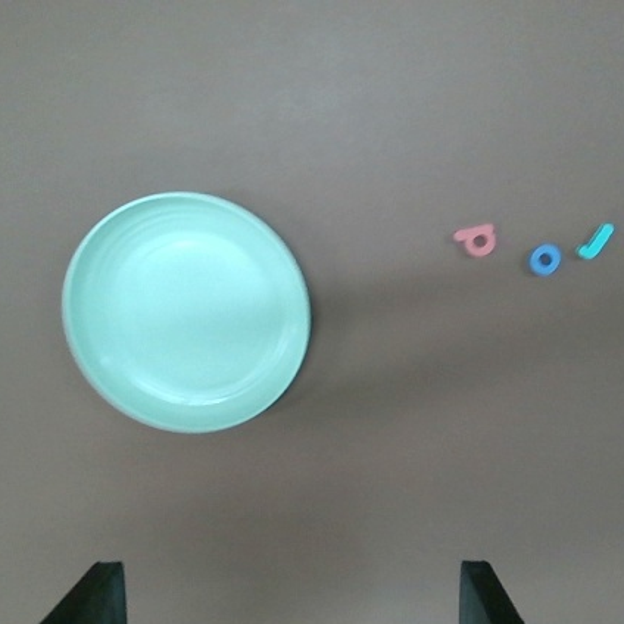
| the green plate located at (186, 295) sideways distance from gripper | 11cm to the left |
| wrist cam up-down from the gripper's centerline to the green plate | 9cm up |
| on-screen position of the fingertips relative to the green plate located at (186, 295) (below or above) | below |
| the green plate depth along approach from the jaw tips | 32cm |
